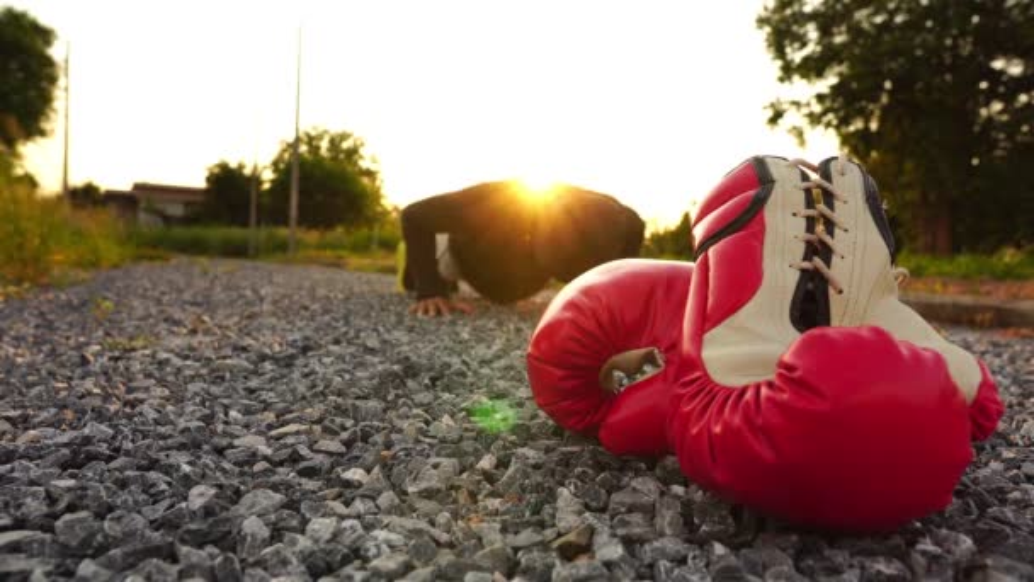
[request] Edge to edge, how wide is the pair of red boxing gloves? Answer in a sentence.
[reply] The width of the pair of red boxing gloves is 359 millimeters.
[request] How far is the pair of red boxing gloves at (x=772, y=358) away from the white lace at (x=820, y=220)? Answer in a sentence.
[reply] A string stretched from the pair of red boxing gloves at (x=772, y=358) to the white lace at (x=820, y=220) would measure 120 millimeters.
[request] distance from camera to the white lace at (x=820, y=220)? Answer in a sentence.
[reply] The white lace at (x=820, y=220) sits 778 millimeters from the camera.
